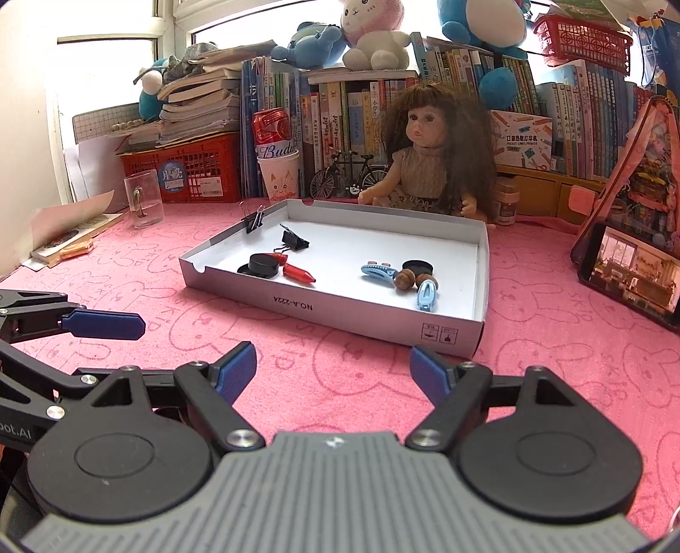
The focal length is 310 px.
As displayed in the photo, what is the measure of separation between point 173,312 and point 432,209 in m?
0.39

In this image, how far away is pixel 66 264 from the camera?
1.348 feet

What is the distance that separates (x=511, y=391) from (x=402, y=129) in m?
0.46

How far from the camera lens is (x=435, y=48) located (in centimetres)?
47.2

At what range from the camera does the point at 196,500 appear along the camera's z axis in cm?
3.7

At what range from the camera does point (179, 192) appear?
0.68 meters

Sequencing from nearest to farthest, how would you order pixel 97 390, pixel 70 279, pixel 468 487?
1. pixel 468 487
2. pixel 97 390
3. pixel 70 279

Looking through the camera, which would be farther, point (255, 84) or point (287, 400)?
point (255, 84)

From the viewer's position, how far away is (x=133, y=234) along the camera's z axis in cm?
51.1

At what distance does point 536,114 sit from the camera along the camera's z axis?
0.46 metres

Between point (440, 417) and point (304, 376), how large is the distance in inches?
6.46

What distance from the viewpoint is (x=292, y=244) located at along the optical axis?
1.296ft

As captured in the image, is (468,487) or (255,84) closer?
(468,487)

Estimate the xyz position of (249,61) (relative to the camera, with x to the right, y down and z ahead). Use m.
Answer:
(-0.170, -0.414, 0.510)

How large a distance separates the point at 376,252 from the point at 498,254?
0.540 feet

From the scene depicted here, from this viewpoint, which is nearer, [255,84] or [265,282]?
[265,282]

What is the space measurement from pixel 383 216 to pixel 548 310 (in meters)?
0.26

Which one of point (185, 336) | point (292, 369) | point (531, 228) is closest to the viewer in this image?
point (292, 369)

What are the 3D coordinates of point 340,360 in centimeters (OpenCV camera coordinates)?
(0.4, 6.7, 23.0)

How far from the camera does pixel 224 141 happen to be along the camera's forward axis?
22.90 inches

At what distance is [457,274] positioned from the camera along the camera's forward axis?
33.2 centimetres

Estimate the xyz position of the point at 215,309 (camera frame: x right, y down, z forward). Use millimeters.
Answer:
(-117, 38, 291)

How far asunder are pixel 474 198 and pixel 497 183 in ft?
0.22
